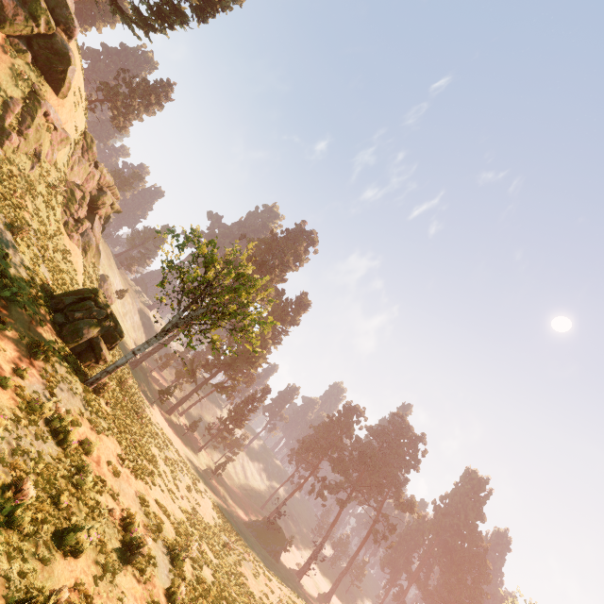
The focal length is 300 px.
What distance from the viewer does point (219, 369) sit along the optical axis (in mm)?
52469

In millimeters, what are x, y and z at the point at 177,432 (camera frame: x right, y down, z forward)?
(-19134, 20153, 46562)

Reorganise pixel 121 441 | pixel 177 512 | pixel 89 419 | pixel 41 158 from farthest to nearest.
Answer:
pixel 41 158, pixel 177 512, pixel 121 441, pixel 89 419

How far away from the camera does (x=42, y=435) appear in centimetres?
820

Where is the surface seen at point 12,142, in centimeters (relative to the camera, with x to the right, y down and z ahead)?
(-1541, -847, 1609)

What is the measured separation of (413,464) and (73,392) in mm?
70999

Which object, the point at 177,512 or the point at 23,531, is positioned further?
the point at 177,512

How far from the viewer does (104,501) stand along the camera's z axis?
8836 millimetres

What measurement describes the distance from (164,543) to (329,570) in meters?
86.3

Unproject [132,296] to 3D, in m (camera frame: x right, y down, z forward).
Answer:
(-41.75, -1.28, 74.44)

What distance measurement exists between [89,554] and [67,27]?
2507cm

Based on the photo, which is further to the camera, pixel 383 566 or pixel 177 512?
pixel 383 566

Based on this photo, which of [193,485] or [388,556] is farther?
[388,556]

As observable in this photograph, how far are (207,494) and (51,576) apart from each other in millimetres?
31219

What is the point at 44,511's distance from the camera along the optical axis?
6238mm

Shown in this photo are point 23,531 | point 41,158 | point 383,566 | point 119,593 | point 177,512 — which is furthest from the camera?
point 383,566

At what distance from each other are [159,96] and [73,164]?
38669mm

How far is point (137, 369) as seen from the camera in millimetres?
43000

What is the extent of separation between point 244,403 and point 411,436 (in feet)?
130

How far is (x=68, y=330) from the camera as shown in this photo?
13.2 m

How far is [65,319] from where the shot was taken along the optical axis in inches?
529

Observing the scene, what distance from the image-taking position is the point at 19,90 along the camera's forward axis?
643 inches

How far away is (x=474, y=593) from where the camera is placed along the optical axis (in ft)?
199
